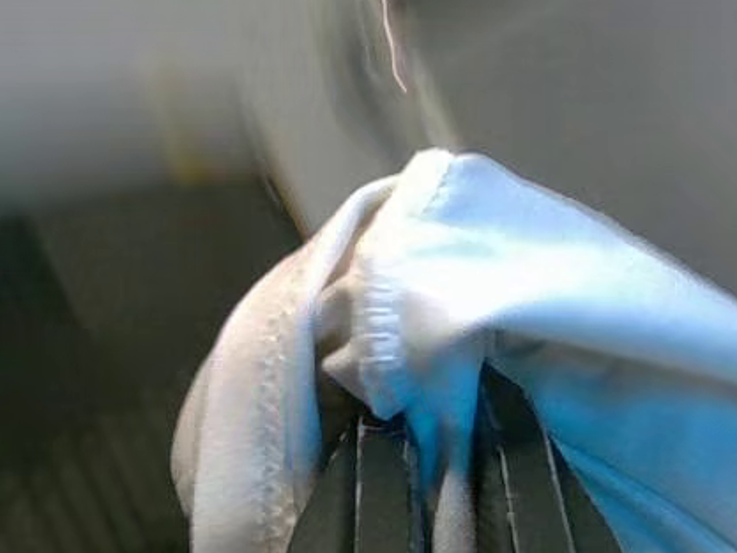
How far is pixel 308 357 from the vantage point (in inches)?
3.59

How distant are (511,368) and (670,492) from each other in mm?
37

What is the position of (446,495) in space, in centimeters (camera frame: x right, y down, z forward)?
(0.9, 2.6, 8.4)

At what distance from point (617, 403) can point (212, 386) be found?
2.34 inches

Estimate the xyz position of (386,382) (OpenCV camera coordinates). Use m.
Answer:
(0.002, 0.013, 0.086)

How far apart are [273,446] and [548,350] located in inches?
1.56

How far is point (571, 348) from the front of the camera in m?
0.100

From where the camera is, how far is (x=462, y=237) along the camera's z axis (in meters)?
0.097

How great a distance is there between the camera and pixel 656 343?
9.8 centimetres

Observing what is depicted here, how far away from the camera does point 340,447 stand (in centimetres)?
8.4

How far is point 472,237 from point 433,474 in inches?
1.24

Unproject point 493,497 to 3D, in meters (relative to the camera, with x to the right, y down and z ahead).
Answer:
(0.014, 0.024, 0.078)

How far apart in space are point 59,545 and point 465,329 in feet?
0.838

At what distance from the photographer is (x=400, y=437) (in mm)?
85

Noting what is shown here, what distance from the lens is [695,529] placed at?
0.112m

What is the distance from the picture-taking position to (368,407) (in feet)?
0.293

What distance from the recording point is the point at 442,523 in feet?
0.269

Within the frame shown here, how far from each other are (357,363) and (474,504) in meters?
0.021
